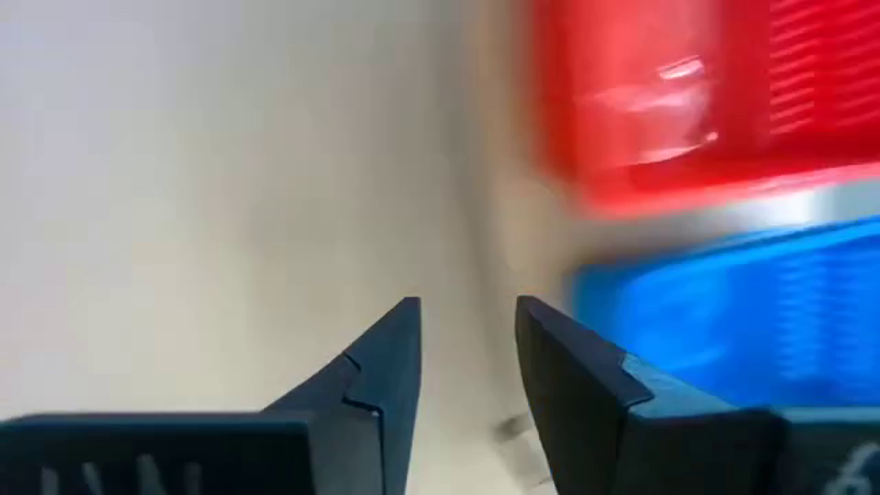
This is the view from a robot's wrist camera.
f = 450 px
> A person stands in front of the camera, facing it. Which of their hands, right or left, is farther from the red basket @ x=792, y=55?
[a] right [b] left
a
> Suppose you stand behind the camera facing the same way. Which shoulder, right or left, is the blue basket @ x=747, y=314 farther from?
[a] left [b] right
a
